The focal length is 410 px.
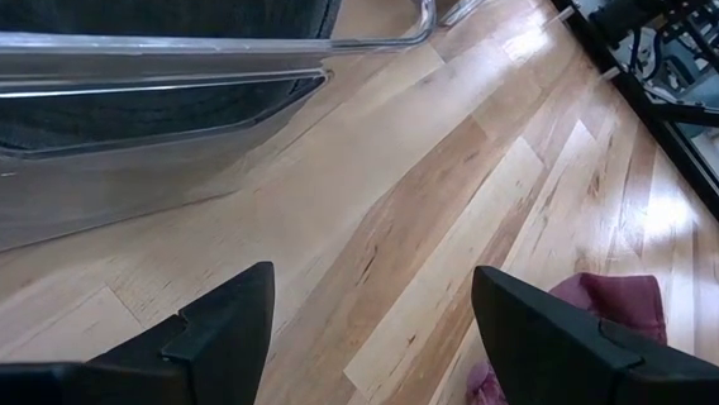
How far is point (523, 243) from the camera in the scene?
0.951 ft

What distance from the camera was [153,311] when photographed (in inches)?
5.48

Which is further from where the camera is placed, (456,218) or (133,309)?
(456,218)

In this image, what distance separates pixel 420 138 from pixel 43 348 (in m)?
0.22

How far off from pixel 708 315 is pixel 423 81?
0.39 meters

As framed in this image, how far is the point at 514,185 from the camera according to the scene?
0.32 m

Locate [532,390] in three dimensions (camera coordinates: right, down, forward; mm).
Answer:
(34, 37, 79)

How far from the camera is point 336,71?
0.25m

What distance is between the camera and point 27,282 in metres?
0.12

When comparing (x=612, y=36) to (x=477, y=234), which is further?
(x=612, y=36)

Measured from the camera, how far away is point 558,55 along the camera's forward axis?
49.8 centimetres

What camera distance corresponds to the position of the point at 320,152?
0.22 metres

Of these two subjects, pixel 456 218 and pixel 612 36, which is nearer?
pixel 456 218

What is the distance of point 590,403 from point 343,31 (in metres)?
0.26

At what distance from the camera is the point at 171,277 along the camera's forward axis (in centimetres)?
14.7

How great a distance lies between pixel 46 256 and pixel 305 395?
4.10 inches

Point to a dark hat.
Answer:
[129, 9]

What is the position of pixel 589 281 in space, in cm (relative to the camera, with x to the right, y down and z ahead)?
(14.0, 4.9, 25.2)
